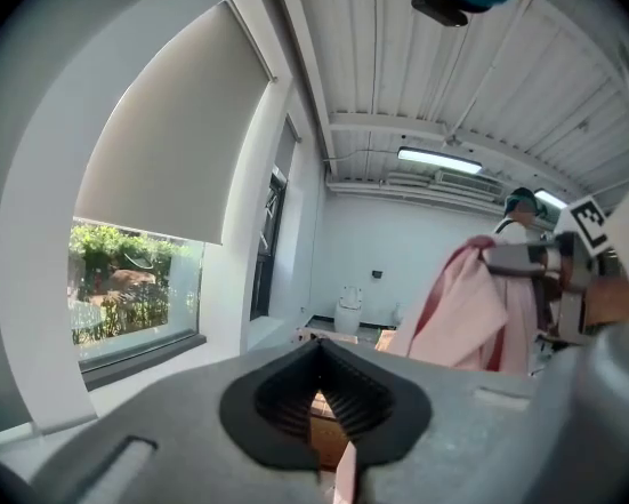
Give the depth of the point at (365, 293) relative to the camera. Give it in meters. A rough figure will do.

3.08 meters

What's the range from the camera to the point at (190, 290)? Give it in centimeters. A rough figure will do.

100 centimeters

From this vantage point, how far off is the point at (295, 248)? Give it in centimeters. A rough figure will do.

184 centimeters

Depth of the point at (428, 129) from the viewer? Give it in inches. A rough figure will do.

59 inches

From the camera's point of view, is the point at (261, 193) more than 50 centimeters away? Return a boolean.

true

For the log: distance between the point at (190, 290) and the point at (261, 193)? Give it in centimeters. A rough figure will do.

80 centimeters

